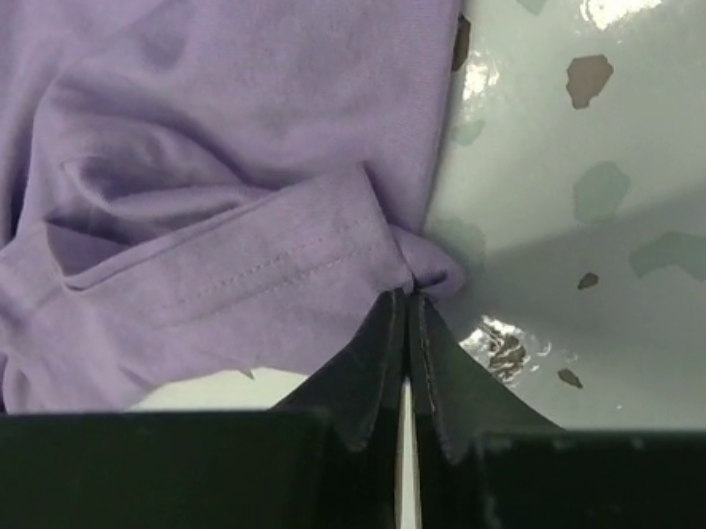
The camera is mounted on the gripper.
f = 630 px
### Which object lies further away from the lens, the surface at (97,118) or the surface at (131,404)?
The surface at (131,404)

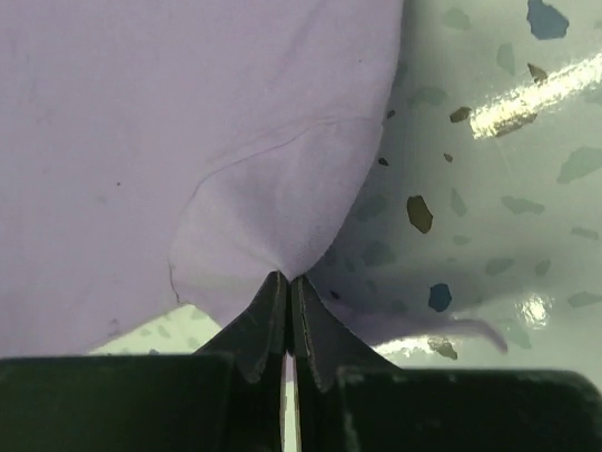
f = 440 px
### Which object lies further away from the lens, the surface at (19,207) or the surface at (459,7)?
The surface at (19,207)

